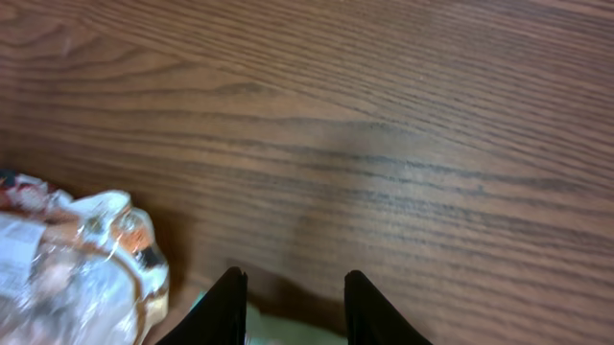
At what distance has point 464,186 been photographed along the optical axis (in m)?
0.171

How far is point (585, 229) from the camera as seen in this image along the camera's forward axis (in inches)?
6.38

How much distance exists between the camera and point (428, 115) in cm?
17.7

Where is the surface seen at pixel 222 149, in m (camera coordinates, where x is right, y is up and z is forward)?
(-0.050, 0.013, 0.189)

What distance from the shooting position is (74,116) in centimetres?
20.3

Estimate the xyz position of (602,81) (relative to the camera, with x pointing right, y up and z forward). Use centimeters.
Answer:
(16.2, 4.8, 16.8)

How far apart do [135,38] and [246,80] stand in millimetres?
82

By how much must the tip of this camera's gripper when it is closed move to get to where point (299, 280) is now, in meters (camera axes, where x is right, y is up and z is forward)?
(-0.002, -0.028, 0.082)

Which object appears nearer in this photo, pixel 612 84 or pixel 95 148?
pixel 612 84

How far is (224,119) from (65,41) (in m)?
0.127

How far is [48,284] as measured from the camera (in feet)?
0.567

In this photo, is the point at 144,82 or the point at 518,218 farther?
the point at 144,82

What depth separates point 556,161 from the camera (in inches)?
6.56

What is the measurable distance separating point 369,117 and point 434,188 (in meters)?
0.054

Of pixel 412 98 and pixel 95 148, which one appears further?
pixel 95 148

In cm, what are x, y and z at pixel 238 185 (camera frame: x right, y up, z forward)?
(-3.9, -0.9, 18.6)

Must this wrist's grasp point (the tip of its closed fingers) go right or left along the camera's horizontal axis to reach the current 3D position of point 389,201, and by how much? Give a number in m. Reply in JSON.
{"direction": "right", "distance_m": 0.048}

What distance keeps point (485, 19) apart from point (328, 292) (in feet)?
0.594

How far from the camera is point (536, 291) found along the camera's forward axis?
162 millimetres

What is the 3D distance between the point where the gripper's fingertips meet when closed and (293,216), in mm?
87

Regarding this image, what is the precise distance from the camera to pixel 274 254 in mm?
180

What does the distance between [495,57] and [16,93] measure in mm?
307

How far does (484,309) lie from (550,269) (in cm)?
4.0

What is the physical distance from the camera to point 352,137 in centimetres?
18.1

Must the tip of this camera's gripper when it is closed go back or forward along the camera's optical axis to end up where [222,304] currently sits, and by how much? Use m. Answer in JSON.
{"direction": "back", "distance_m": 0.025}
